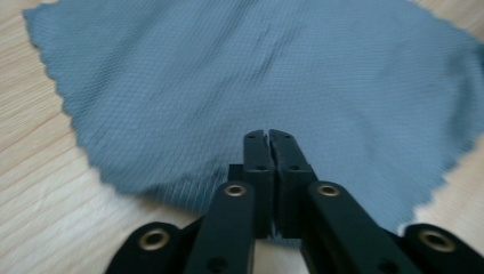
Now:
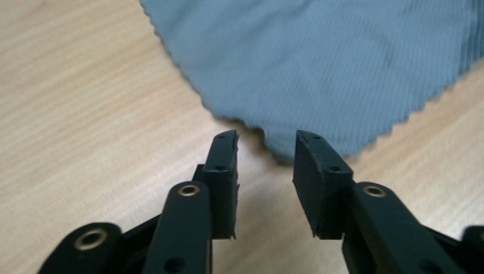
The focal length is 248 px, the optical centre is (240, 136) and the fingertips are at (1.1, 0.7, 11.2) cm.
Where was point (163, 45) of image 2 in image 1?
[77, 132]
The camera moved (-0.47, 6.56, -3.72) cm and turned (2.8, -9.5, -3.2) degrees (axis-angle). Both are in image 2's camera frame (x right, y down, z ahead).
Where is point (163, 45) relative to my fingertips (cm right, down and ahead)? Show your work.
In image 1: (77, 132)
Lens distortion: small
Without the rotation = (77, 132) rotated by (-2.8, 9.5, 3.2) degrees = (131, 137)
Shift in y = 137 - 45 = 92 px
Pixels from centre = 137 - 136 = 1 px
Depth = (focal length × move down - pixels from centre × move ahead) / shift = (248 × 6.56 - 1 × (-3.72)) / 92 = (1626.88 - (-3.72)) / 92 = 1630.6 / 92 = 17.7 cm
Right of the camera = (x - centre x) × depth / focal length = (163 - 240) × 17.7 / 248 = -5.5 cm
Down from the camera = (y - centre y) × depth / focal length = (45 - 136) × 17.7 / 248 = -6.5 cm
From the fingertips = (right, down, depth) - fingertips = (-5.5, -6.5, 17.7) - (1.1, 0.7, 11.2) = (-6.6, -7.2, 6.5) cm
Is that point where the fingertips would close? no
